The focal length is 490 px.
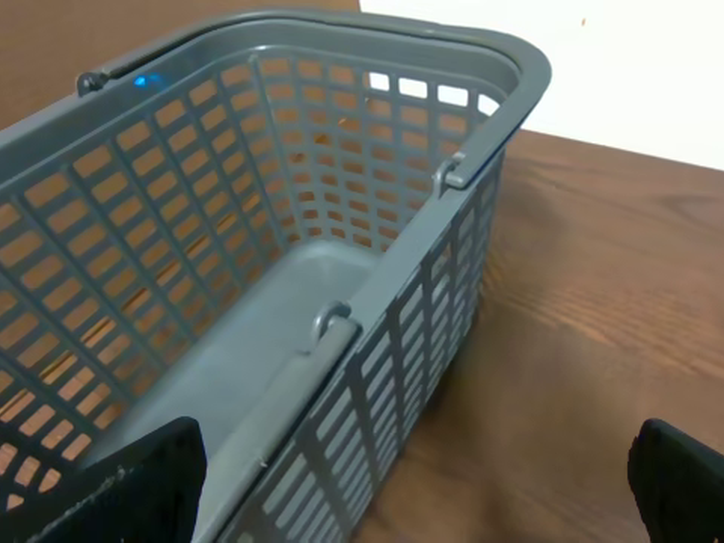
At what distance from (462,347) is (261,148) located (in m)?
0.28

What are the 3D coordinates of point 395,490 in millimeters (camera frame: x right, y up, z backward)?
(29, -181, -402)

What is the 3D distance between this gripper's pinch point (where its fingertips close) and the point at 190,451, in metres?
0.04

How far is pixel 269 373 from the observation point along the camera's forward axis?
472 millimetres

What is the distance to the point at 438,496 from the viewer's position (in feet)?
1.29

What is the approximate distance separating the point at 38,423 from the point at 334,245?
1.002 feet

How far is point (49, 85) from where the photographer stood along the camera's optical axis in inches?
18.14

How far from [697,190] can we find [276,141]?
0.53 metres

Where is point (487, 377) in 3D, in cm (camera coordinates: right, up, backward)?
(12.1, -10.1, -45.8)

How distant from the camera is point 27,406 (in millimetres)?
377

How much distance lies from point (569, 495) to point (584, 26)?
566 millimetres

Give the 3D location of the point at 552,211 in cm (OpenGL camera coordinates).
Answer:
(24.5, 7.6, -60.6)

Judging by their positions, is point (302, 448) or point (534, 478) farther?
point (534, 478)

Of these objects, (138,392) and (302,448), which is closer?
(302,448)

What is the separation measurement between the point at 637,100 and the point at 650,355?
1.230 feet

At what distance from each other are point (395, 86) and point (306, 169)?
0.15 metres

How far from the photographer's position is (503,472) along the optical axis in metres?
0.40

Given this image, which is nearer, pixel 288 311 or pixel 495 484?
pixel 495 484

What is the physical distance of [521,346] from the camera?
0.47 meters

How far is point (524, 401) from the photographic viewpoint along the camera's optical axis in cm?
43.5

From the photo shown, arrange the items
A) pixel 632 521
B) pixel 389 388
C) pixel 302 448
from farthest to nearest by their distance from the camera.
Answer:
pixel 632 521 → pixel 389 388 → pixel 302 448

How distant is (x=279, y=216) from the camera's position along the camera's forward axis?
53.4cm

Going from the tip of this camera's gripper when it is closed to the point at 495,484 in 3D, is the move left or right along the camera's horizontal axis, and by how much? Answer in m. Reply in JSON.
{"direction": "right", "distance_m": 0.100}

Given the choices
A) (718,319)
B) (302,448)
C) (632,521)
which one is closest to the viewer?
(302,448)

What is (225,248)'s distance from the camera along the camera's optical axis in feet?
1.59

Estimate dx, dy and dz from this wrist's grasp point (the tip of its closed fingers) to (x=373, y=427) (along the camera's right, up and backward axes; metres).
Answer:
(-0.002, -0.058, -0.196)

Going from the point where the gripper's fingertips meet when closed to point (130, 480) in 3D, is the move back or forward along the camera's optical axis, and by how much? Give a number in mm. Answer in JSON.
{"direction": "back", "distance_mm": 17}
